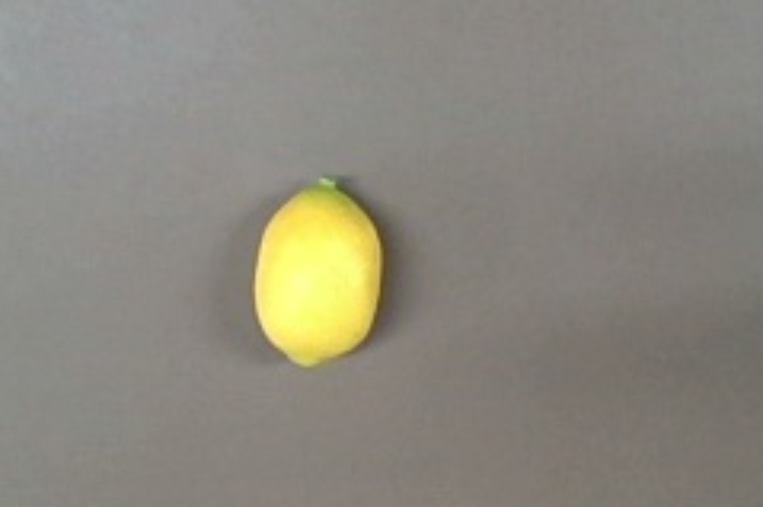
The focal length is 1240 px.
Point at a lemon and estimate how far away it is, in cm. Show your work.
Pixel: (324, 253)
Edge pixels: (319, 180), (319, 361)
Apparent size = 361 - 180 = 181 px
Real size: about 9.0 cm
Distance from the camera = focal length * real size / apparent size = 1240 * 9.0 / 181 = 61.7 cm
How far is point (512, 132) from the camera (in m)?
0.65
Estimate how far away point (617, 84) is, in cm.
64.4
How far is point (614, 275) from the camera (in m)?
0.66
